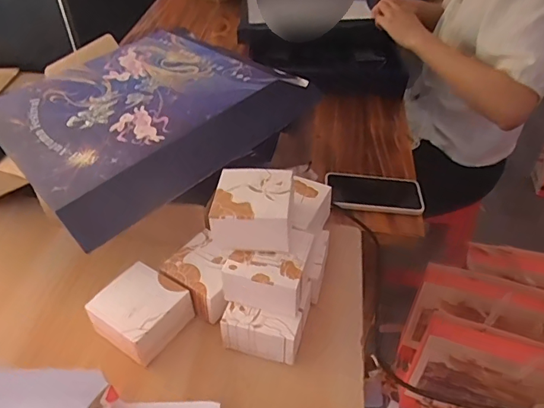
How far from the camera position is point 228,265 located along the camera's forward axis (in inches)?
20.06

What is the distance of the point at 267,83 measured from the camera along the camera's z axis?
0.673 meters

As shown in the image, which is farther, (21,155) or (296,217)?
(21,155)

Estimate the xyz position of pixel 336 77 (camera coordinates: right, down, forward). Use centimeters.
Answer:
(13.2, -26.0, 95.6)

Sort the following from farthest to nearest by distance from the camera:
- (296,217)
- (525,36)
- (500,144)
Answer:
(500,144)
(525,36)
(296,217)

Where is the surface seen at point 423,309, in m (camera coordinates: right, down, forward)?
(0.377, 0.262, 1.161)

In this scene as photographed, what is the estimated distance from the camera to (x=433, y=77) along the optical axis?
102.7 cm

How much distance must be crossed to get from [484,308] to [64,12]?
1577 mm

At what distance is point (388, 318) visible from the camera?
4.676ft

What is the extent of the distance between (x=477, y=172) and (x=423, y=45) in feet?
1.151

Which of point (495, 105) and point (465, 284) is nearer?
point (495, 105)

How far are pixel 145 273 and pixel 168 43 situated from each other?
48.1 cm

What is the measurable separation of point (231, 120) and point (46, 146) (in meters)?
0.262

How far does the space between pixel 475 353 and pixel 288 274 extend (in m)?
0.685

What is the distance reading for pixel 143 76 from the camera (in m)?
0.771

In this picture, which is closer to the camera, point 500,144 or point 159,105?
point 159,105

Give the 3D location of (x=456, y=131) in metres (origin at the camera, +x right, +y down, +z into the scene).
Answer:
(0.434, -0.170, 1.098)

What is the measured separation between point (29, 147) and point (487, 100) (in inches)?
28.05

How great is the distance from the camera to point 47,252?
2.224 ft

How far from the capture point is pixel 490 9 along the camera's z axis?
0.706 m

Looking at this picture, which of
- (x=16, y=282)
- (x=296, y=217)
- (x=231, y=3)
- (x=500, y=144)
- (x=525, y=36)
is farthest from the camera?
(x=231, y=3)

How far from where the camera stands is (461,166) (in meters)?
1.055

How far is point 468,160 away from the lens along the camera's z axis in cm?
106.1
